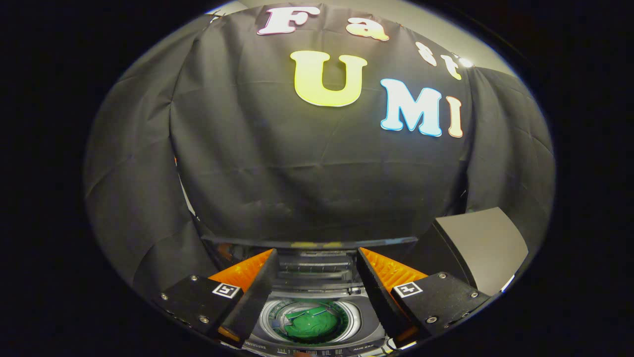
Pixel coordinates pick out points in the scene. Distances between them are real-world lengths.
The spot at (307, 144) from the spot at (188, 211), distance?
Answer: 57.5 cm
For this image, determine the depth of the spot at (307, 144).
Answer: 60.4 cm
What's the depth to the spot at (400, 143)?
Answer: 66.3 cm
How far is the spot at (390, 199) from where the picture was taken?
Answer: 76.8 cm
